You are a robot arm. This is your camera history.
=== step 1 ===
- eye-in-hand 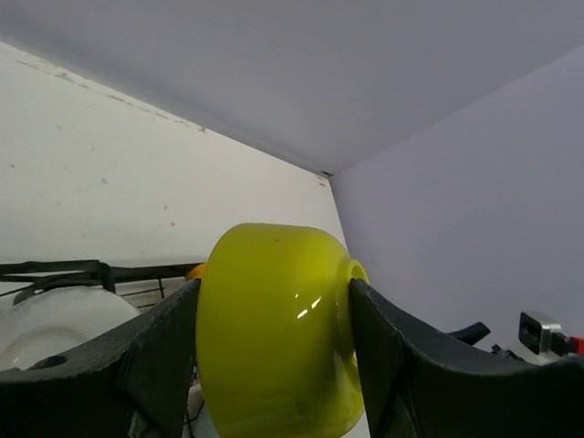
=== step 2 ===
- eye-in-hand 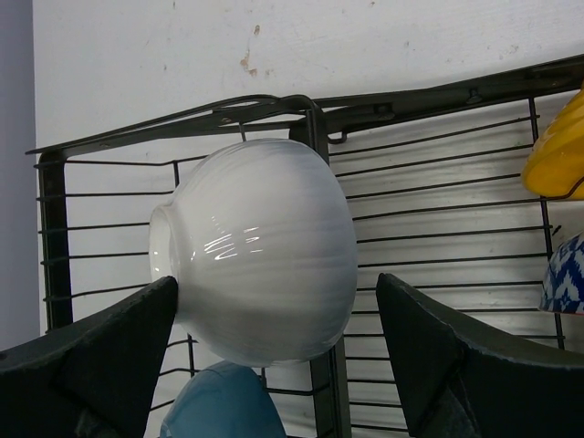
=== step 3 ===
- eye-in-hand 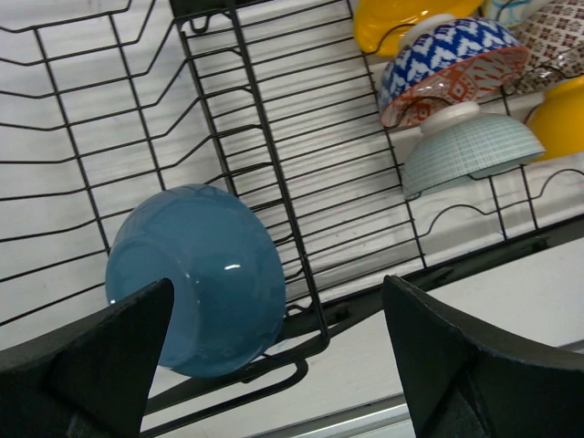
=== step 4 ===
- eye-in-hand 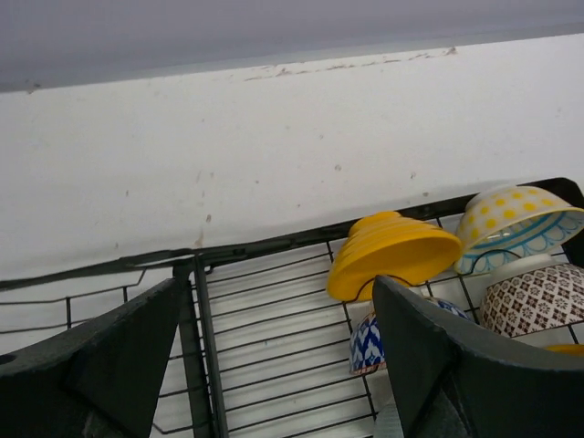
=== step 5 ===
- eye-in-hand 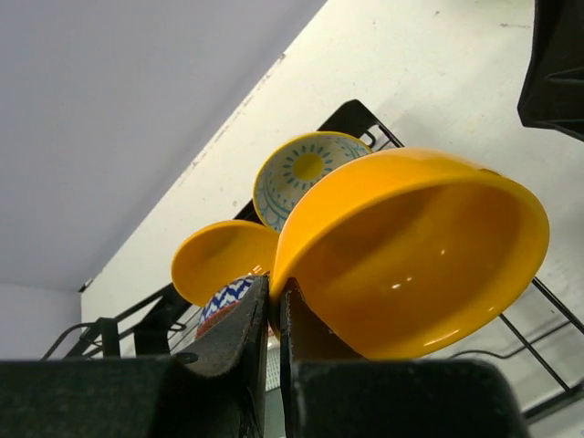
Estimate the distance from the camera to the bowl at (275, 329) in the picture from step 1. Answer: Estimated at 12.1 centimeters.
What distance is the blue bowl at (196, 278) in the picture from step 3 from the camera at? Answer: 17.1 centimeters or so.
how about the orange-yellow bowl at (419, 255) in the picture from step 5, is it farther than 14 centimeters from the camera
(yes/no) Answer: Yes
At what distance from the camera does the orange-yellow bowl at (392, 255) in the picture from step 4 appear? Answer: About 32.4 centimeters.
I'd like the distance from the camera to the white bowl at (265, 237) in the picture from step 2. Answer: The camera is 13.6 centimeters from the white bowl at (265, 237) in the picture from step 2.
